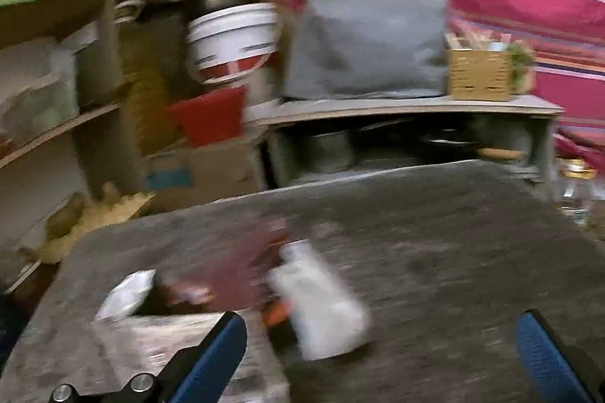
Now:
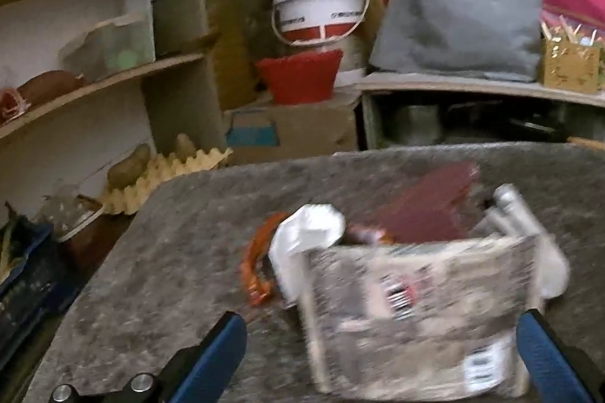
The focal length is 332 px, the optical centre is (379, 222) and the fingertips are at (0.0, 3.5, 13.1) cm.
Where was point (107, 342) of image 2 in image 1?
[33, 381]
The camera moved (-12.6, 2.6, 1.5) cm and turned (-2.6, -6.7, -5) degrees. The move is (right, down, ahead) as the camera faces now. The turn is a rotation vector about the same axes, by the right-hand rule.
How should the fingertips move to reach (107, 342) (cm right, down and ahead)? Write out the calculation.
Match in image 1: (33, 381)
Lens distortion: too large to triangulate
Depth by eye ~ 19.3 cm
Right of the camera ~ -22.8 cm
Down from the camera ~ 10.0 cm
Offset = (right, down, depth) - fingertips = (-22.8, 10.0, 19.3) - (0.0, 3.5, 13.1) = (-22.8, 6.5, 6.2) cm
Would the fingertips close on that exact spot? no
